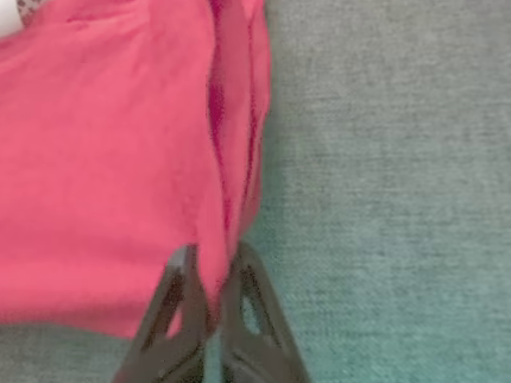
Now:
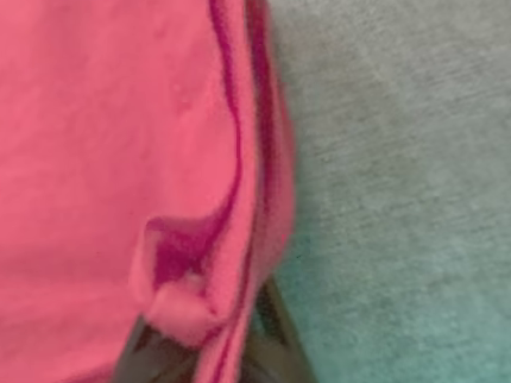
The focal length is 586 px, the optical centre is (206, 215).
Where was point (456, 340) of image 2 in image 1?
[302, 0]
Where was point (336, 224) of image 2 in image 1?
out of view
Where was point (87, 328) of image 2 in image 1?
out of view
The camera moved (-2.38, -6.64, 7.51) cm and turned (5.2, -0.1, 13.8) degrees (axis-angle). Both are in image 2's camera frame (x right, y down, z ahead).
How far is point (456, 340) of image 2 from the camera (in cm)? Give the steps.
Same point in image 1: (302, 0)
Lens distortion: small
Without the rotation = (302, 0) rotated by (-5.2, 0.1, -13.8) degrees = (254, 42)
Disparity in y = 42 - 340 = -298 px
Pixels from centre = 42 - 215 = -173 px
Depth = (focal length * move down - pixels from centre * move ahead) / disparity = (586 * (-6.64) - (-173) * 7.51) / (-298) = (-3891.04 - (-1299.23)) / (-298) = -2591.81 / (-298) = 8.7 cm
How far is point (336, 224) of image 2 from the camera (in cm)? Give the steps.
Same point in image 1: out of view, so can't triangulate
Estimated depth: about 10.1 cm
